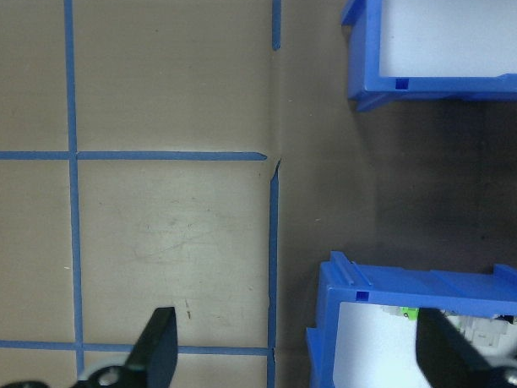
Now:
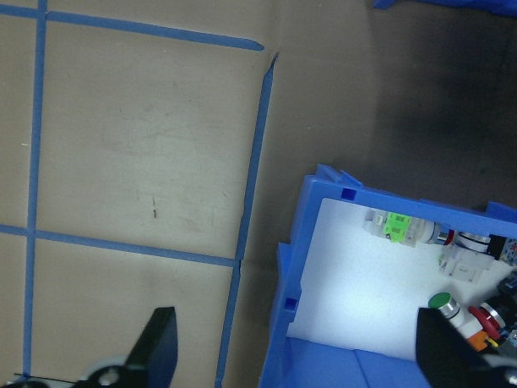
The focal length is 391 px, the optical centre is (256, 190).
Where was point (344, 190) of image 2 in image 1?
[357, 293]
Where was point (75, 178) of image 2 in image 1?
[114, 292]
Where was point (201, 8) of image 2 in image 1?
[208, 132]
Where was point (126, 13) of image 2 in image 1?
[144, 144]
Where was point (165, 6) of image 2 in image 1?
[178, 134]
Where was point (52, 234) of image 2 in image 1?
[98, 345]
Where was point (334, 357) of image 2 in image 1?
out of view
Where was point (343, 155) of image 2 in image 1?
[352, 240]
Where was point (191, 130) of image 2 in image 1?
[212, 236]
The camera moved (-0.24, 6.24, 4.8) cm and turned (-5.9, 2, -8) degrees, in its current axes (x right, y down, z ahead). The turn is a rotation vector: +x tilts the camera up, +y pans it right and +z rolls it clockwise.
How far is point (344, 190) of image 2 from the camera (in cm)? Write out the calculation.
In image 1: (357, 293)
Lens distortion: small
Without the rotation = (357, 293) rotated by (5.9, -2, 8) degrees = (328, 262)
Parallax in y = 262 - 190 = 72 px
Pixels from centre = 262 - 190 = 72 px
Depth = (focal length * move down - pixels from centre * move ahead) / parallax = (391 * 6.24 - 72 * 4.8) / 72 = (2439.84 - 345.6) / 72 = 2094.24 / 72 = 29.1 cm
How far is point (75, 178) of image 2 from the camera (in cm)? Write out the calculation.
In image 1: (114, 292)
Lens distortion: small
Without the rotation = (114, 292) rotated by (5.9, -2, 8) degrees = (91, 230)
Parallax in y = 230 - 178 = 52 px
Pixels from centre = 230 - 190 = 40 px
Depth = (focal length * move down - pixels from centre * move ahead) / parallax = (391 * 6.24 - 40 * 4.8) / 52 = (2439.84 - 192) / 52 = 2247.84 / 52 = 43.2 cm
